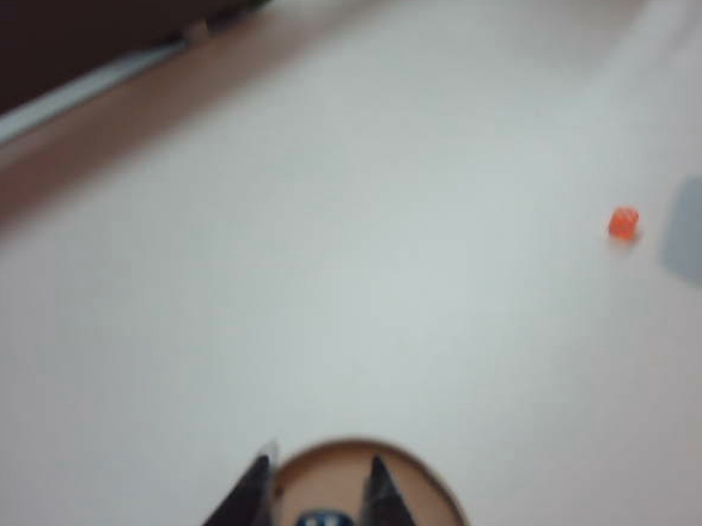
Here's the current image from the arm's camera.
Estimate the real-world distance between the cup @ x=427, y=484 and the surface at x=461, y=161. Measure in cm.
25.8cm.
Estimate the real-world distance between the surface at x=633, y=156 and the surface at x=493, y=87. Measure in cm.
11.8cm.
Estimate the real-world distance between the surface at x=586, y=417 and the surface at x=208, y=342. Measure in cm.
17.4cm.
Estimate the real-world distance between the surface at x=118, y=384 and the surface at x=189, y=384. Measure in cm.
3.4cm.
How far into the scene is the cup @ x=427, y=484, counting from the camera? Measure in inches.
4.6in.
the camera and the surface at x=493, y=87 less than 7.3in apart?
No.
